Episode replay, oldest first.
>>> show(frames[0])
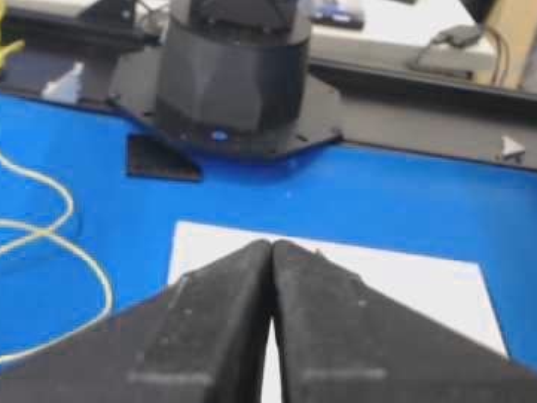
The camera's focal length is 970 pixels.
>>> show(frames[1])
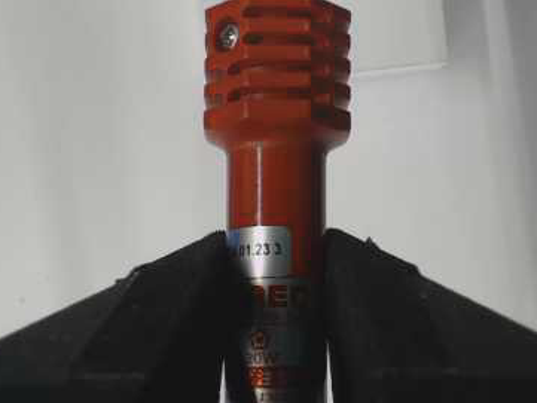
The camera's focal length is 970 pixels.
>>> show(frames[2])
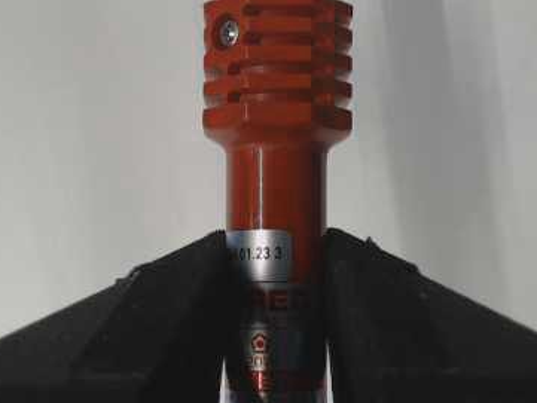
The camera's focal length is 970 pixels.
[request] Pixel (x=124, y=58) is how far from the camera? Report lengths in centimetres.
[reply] 21.1 centimeters.
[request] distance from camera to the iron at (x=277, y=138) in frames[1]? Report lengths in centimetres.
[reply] 15.4 centimeters.
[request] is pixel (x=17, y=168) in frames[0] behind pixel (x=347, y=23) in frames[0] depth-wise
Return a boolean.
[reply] False
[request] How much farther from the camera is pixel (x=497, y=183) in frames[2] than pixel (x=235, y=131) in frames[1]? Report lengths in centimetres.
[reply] 6.4 centimeters.
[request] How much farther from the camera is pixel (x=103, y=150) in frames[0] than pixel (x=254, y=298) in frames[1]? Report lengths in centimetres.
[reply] 58.7 centimeters.
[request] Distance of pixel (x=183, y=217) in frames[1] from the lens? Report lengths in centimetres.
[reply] 26.1 centimeters.
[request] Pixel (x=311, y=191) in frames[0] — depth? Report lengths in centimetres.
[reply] 73.5 centimeters.
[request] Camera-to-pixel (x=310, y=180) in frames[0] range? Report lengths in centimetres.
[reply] 74.9 centimeters.
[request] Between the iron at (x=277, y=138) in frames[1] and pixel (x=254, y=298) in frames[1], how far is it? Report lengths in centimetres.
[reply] 2.5 centimeters.
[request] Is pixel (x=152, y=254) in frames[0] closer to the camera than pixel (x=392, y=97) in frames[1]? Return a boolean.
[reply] False
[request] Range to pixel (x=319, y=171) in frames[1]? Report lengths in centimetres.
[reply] 15.6 centimeters.
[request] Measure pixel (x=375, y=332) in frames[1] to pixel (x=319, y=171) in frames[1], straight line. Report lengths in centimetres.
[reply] 5.9 centimeters.
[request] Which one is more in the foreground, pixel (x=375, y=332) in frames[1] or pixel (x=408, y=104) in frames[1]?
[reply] Pixel (x=375, y=332) in frames[1].
